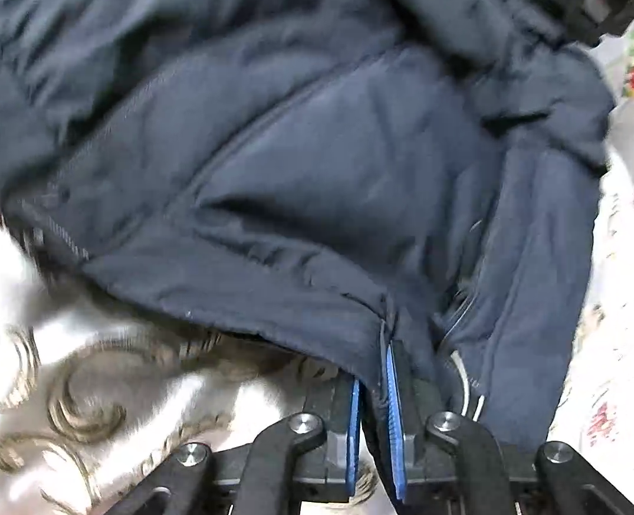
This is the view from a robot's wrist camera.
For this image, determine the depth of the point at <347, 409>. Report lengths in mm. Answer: Maybe 82 mm.
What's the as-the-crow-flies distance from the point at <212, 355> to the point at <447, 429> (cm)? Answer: It comes to 11.3 cm.
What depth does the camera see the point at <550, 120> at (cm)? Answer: It's roughly 27.3 cm from the lens.
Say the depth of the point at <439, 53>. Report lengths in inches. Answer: It's 9.1 in away.
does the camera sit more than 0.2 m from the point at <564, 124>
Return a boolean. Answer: True
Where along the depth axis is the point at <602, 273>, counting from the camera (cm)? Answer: The point at <602, 273> sits about 25.5 cm away.
